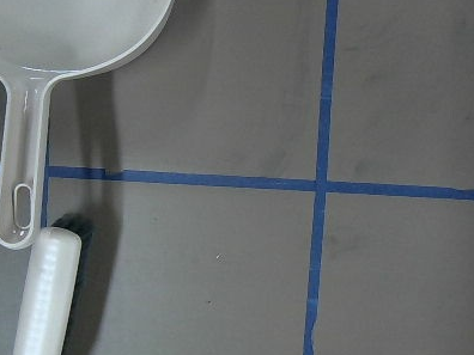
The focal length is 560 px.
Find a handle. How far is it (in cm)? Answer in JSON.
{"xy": [25, 127], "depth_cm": 41.1}
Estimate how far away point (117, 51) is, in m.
0.47
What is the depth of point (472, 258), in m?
0.49
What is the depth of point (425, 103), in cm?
48.1
